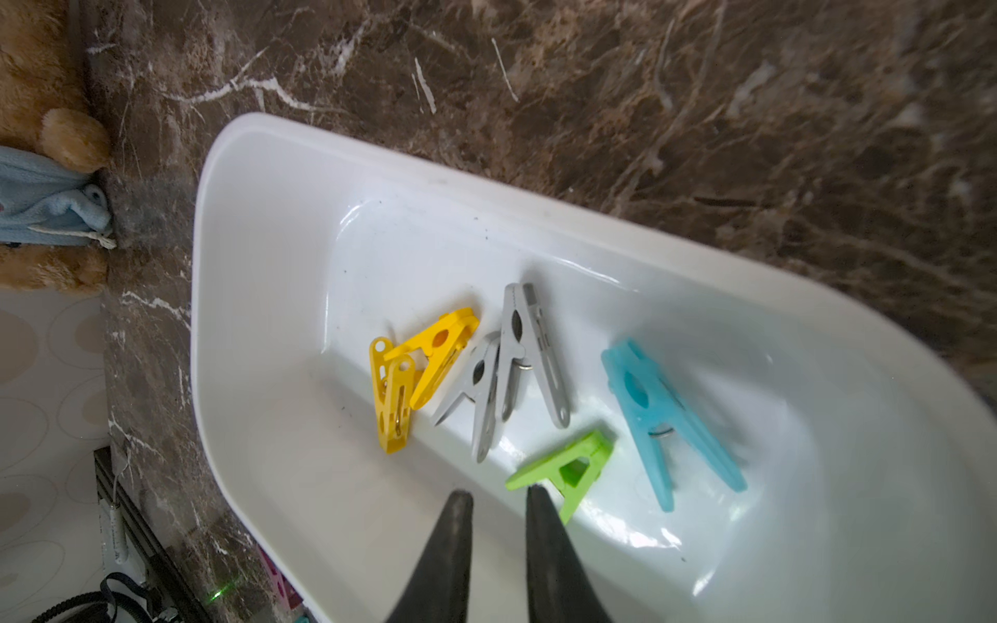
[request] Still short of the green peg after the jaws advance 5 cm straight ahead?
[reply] no
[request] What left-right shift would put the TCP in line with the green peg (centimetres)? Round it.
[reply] right by 3 cm
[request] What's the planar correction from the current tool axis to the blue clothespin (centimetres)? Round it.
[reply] right by 5 cm, up by 1 cm
